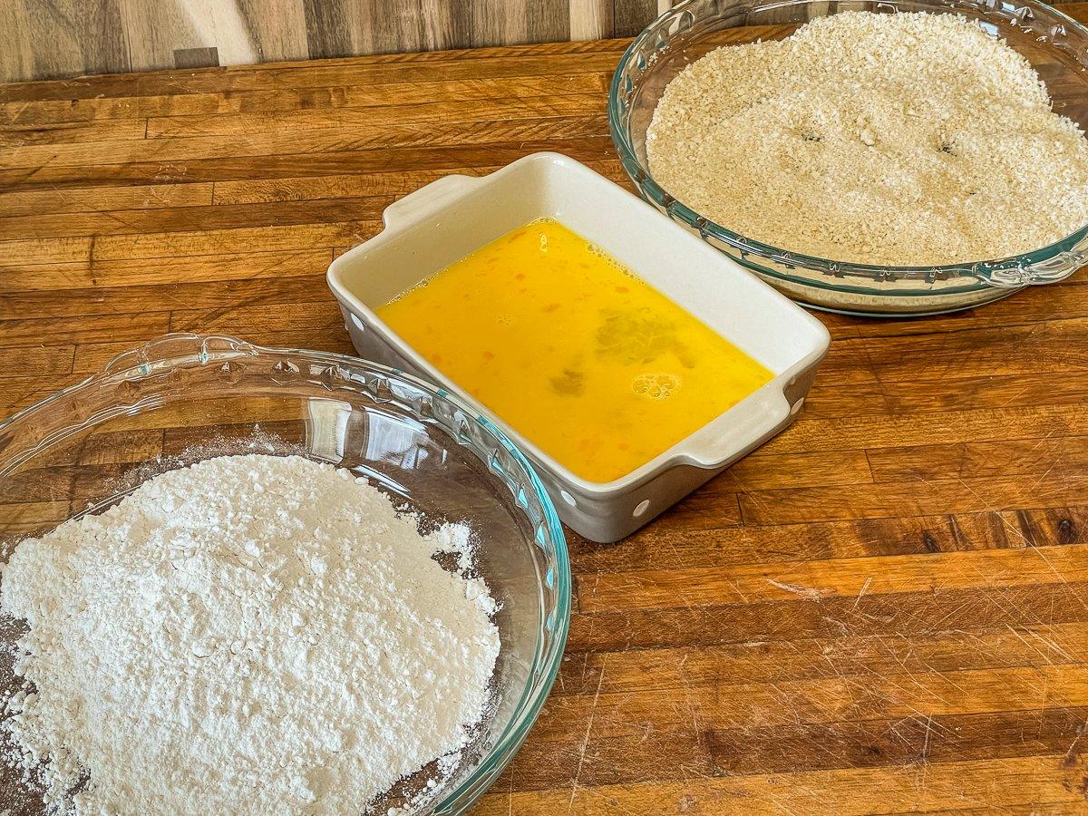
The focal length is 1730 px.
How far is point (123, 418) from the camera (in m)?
0.668
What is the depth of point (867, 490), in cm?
68.1
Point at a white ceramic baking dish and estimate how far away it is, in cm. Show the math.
Pixel: (625, 240)
Edge pixels: (385, 214), (790, 414)
Apparent size = sqrt((790 - 385)**2 + (414 - 214)**2) = 452 px
Actual size ~ 18.6 cm
Depth = focal length * actual size / apparent size = 1730 * 18.6 / 452 = 71.2 cm
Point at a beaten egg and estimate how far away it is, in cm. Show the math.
Pixel: (572, 349)
Edge pixels: (409, 290), (725, 408)
Apparent size = sqrt((725 - 409)**2 + (408 - 290)**2) = 337 px
Actual size ~ 13.8 cm
Depth = focal length * actual size / apparent size = 1730 * 13.8 / 337 = 70.8 cm
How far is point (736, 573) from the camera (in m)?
0.654
